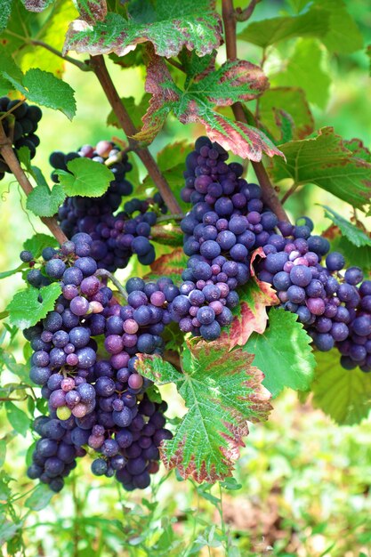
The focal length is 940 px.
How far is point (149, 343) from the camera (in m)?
0.635
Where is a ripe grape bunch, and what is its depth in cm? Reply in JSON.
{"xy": [92, 377], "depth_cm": 63.1}
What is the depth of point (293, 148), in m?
0.691
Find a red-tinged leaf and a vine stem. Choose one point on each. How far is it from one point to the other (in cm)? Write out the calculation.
Red-tinged leaf: pixel (202, 108), depth: about 64.7 cm
Vine stem: pixel (133, 131), depth: about 73.0 cm
Gap across the image: about 5.2 cm
Depth gap = 73.0 - 64.7 = 8.3 cm
Straight-line distance = sqrt(gap across the image^2 + depth gap^2) = sqrt(5.2^2 + 8.3^2) = 9.8 cm
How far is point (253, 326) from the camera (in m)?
0.658
